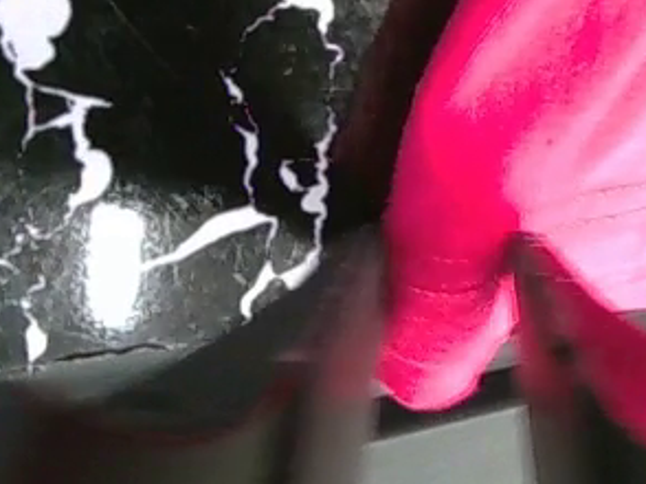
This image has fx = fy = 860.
Which of the two, the spot at pixel 629,106 or the spot at pixel 557,381, is further from the camera? Answer: Probably the spot at pixel 629,106.
is the spot at pixel 288,64 further away than 20 cm from cam
(Y/N) Answer: N.
What's the length of the vector from the spot at pixel 629,196 to the spot at pixel 249,174? Answer: Approximately 7.6 cm.
Checking: how far is the spot at pixel 40,243 from my camera right now? Answer: 12.8 cm, roughly.
The spot at pixel 183,258 — depth? Answer: It's roughly 14.0 cm from the lens.
From this vantage point, how far off is the spot at pixel 249,174? Answer: Looks like 13.2 cm.
What's the distance from my viewpoint to the spot at pixel 629,196? Answer: It's about 16.1 cm away.
